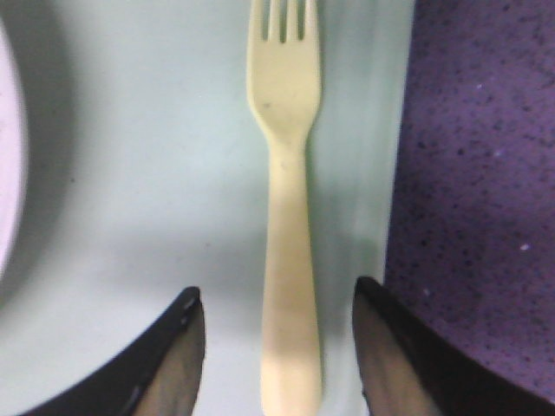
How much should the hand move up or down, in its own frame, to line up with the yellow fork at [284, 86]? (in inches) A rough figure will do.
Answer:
2 in up
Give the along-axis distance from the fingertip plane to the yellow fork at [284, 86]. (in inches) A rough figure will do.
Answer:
2 in
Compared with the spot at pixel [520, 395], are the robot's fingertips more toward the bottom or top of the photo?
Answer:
top
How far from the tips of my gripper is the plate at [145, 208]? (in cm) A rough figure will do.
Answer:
7 cm
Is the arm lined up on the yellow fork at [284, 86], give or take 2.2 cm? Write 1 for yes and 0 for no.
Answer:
0
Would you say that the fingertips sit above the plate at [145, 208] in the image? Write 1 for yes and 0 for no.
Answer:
0
